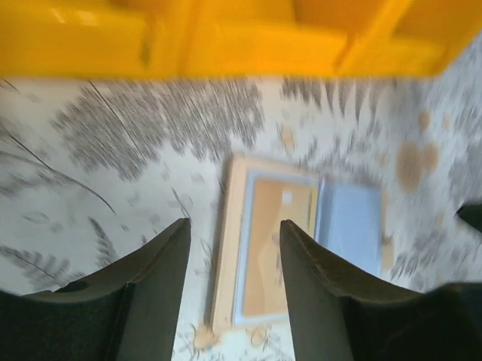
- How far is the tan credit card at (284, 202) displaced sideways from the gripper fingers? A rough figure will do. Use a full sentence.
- Relative to the jaws, the side-to-side position of the tan credit card at (284, 202) is 3cm right.
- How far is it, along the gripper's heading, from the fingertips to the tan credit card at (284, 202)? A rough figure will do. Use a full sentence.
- Only counting the approach direction, the tan credit card at (284, 202) is forward of the fingertip plane by 5cm.
